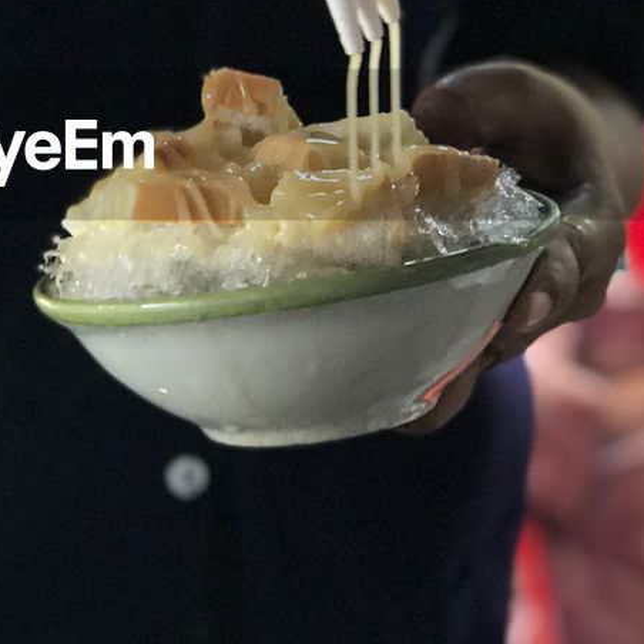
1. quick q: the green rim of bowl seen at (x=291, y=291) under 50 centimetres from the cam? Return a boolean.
false
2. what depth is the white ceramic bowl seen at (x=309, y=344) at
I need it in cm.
The depth is 72 centimetres.
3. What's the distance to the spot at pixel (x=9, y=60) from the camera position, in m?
Maybe 0.93 metres.
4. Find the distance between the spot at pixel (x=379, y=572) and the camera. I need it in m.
That's 1.02 metres.
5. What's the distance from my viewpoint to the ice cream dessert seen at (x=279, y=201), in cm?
Its depth is about 74 centimetres.
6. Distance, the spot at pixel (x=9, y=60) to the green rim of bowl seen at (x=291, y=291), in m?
Around 0.25 metres, point to point.
